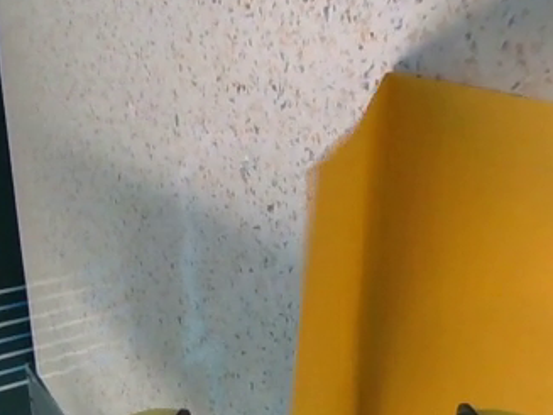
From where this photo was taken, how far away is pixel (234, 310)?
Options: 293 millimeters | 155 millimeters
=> 293 millimeters
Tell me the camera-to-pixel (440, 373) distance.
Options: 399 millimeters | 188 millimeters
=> 188 millimeters
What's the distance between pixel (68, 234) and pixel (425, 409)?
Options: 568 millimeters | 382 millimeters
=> 382 millimeters
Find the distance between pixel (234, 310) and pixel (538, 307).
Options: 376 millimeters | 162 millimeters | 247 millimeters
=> 162 millimeters
